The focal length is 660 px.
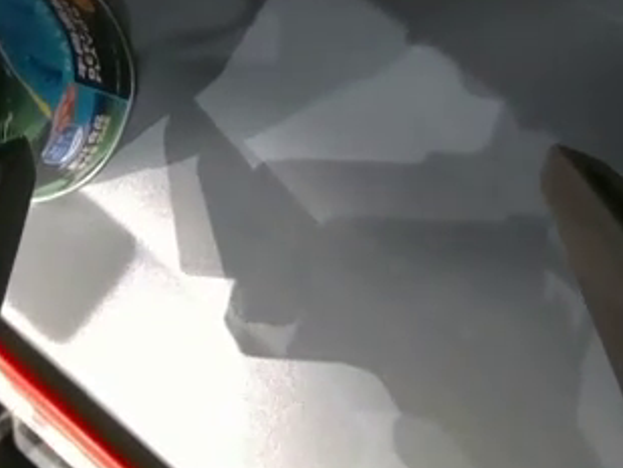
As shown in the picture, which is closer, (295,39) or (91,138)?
(91,138)

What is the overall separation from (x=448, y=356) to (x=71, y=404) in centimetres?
11.9

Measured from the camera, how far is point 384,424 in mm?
210

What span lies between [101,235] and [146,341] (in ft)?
0.120

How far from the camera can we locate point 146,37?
0.200 meters

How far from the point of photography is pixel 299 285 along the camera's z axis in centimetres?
20.7

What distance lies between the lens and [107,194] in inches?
8.04

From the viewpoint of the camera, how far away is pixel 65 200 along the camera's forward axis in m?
0.203

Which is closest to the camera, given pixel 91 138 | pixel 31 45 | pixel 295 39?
pixel 31 45

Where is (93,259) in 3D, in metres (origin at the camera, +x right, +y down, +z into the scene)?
(-0.070, 0.008, 0.205)

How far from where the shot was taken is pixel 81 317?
0.206m

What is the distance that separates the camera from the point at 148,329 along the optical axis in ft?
0.677

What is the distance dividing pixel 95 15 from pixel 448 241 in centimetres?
12.0

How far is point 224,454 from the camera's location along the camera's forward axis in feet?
0.684

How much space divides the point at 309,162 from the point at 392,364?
0.219 feet

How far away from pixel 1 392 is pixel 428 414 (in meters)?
0.135

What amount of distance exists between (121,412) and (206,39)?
120mm

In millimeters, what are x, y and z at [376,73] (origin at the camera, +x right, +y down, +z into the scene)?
(19, -49, 200)

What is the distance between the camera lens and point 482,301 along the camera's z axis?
20.6cm

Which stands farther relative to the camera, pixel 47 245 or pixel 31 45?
pixel 47 245

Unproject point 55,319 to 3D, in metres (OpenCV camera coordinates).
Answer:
(-0.082, 0.027, 0.205)

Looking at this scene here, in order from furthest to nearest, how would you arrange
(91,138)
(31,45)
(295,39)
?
(295,39), (91,138), (31,45)

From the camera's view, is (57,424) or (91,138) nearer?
(91,138)
